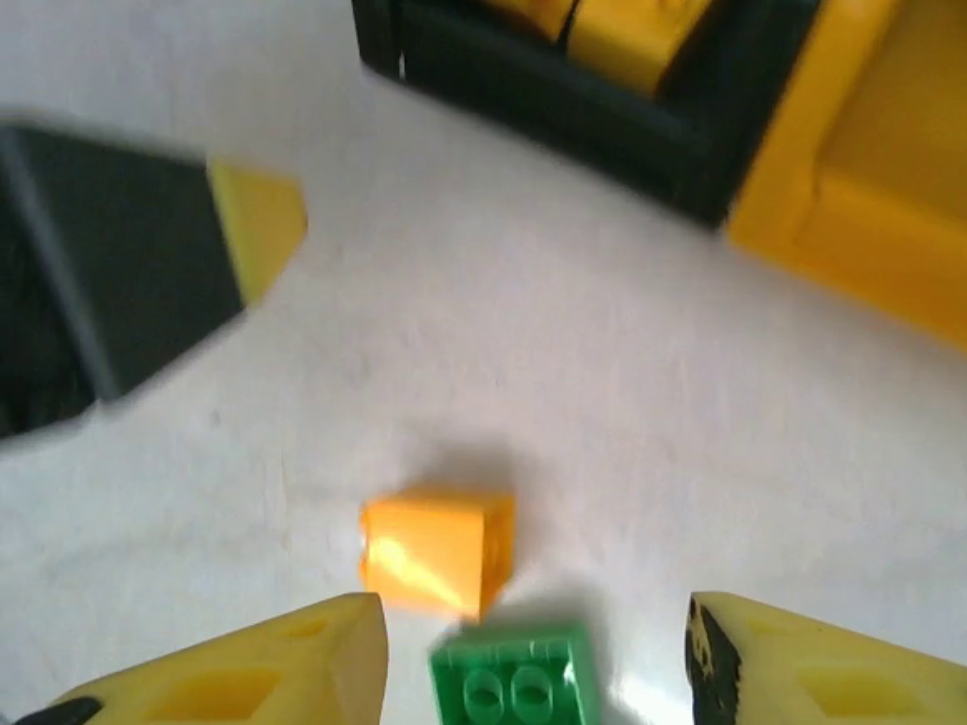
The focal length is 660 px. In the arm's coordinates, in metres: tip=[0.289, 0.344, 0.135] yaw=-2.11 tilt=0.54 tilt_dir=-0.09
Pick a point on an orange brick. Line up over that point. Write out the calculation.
Orange brick: at (436, 554)
Going straight down, the gripper lands at: (628, 496)
Offset right in the image ~ -0.053 m
Offset up in the image ~ -0.014 m
Image right, in the arm's axes = (cos(yaw), sin(yaw)) = (cos(-2.11), sin(-2.11)) = (-0.513, -0.858)
Image up, in the arm's axes = (-sin(yaw), cos(yaw)) = (0.858, -0.513)
Move = offset right * image right + offset up * image up = -0.053 * (-0.513, -0.858) + (-0.014) * (0.858, -0.513) = (0.015, 0.053) m
New position = tip + move = (0.289, 0.344) + (0.015, 0.053) = (0.304, 0.397) m
Distance to move = sqrt(0.015**2 + 0.053**2) = 0.055 m
Lined up before moving (within 0.02 m)? 0.055 >= 0.02, so no
